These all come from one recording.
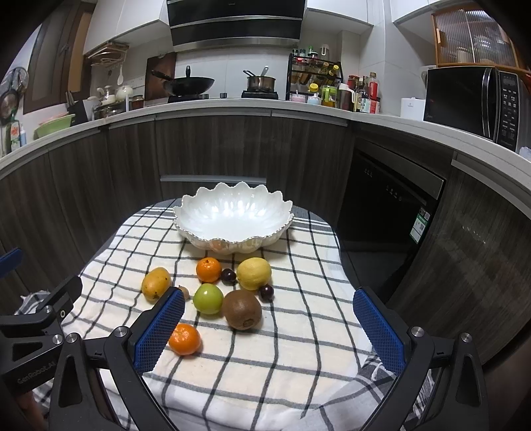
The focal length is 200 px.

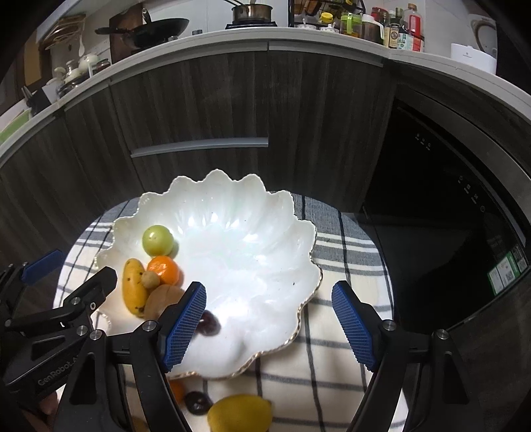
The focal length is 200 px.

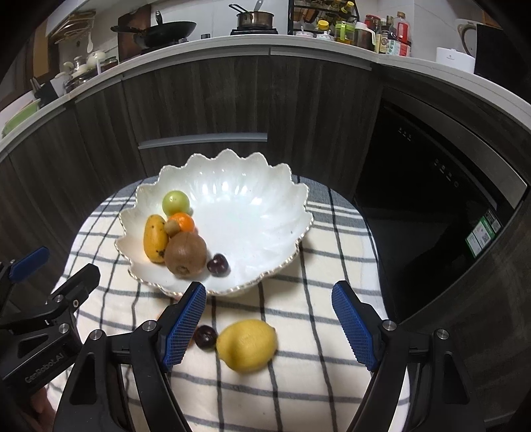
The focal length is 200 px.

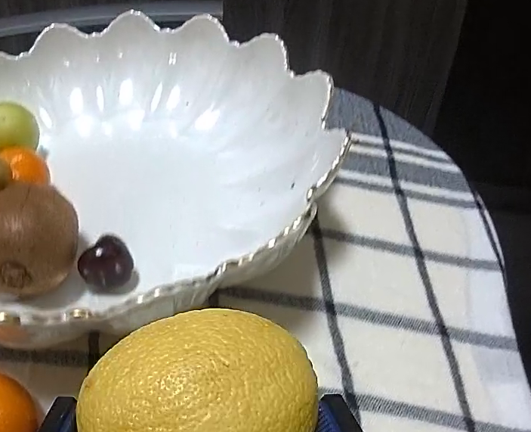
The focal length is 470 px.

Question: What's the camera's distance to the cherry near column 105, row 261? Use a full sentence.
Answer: Measured from the camera, the cherry near column 105, row 261 is 21.7 cm away.

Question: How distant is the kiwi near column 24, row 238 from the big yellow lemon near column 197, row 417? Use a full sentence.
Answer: The segment joining the big yellow lemon near column 197, row 417 and the kiwi near column 24, row 238 has a length of 14.7 cm.

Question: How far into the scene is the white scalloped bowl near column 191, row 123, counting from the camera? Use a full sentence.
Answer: The white scalloped bowl near column 191, row 123 lies at roughly 33.0 cm from the camera.

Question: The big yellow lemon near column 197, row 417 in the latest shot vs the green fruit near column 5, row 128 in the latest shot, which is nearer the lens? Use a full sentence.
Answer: Between the big yellow lemon near column 197, row 417 in the latest shot and the green fruit near column 5, row 128 in the latest shot, the one closer to the camera is the big yellow lemon.

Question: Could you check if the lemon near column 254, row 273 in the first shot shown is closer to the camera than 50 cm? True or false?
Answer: True.

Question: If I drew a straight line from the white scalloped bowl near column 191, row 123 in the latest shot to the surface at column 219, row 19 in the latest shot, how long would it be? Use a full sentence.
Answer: The real-world distance between the white scalloped bowl near column 191, row 123 in the latest shot and the surface at column 219, row 19 in the latest shot is approximately 48.4 cm.

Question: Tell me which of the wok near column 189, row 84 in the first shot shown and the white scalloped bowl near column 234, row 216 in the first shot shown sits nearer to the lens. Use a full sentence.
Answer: Comparing the wok near column 189, row 84 in the first shot shown with the white scalloped bowl near column 234, row 216 in the first shot shown, the nearer to the camera is the white scalloped bowl.

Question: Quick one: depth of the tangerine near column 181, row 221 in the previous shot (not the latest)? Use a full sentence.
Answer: From where the picture was taken, the tangerine near column 181, row 221 in the previous shot (not the latest) is about 27.9 cm away.

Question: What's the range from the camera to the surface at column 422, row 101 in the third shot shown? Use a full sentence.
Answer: The camera sees the surface at column 422, row 101 in the third shot shown at a depth of 33.6 cm.

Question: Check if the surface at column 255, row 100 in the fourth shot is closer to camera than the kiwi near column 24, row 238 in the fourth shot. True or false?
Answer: False.

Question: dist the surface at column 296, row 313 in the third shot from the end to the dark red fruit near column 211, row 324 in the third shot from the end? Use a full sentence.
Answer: Between the surface at column 296, row 313 in the third shot from the end and the dark red fruit near column 211, row 324 in the third shot from the end, the distance is 9.3 cm.

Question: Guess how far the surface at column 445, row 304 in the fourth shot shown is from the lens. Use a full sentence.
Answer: The camera is separated from the surface at column 445, row 304 in the fourth shot shown by 24.8 cm.

